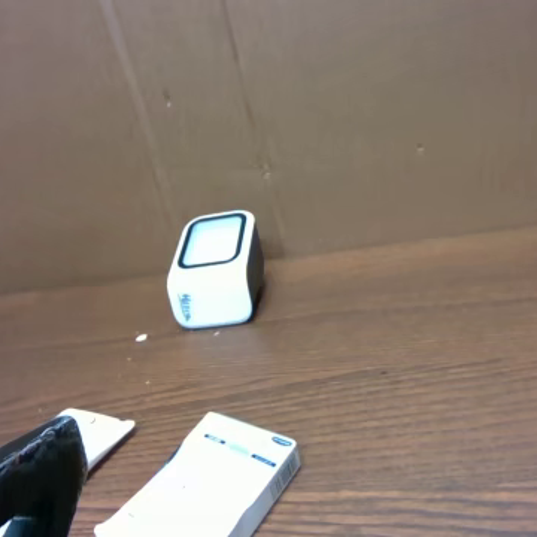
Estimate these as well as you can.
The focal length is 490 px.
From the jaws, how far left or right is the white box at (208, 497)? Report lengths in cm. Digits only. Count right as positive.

-6.5

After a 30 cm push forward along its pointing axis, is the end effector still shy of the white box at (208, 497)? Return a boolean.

false

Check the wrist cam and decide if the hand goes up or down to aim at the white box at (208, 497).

down

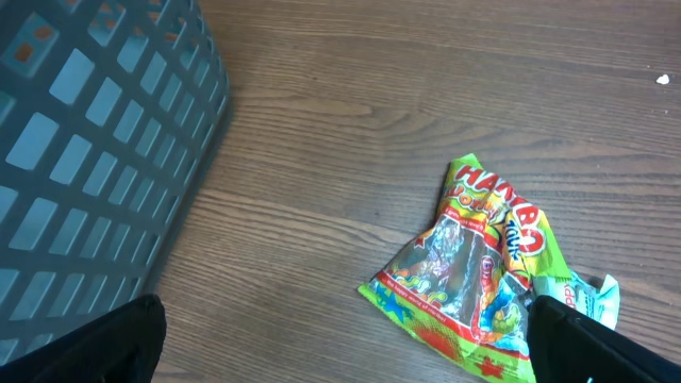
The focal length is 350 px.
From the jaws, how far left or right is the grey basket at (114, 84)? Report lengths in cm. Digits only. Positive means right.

-13.1

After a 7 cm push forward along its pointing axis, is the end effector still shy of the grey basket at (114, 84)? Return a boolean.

true

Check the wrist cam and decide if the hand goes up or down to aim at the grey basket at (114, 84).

up

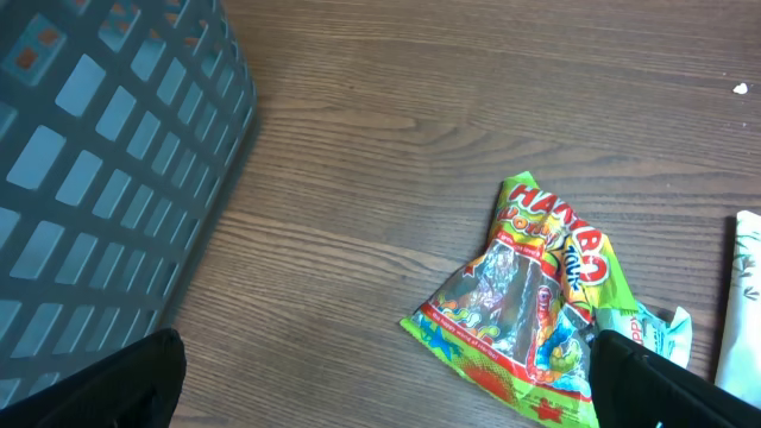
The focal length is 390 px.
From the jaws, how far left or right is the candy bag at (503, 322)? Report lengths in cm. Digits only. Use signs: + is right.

+8.4

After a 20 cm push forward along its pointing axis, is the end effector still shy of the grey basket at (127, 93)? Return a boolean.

false

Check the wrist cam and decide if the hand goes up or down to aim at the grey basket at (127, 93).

up

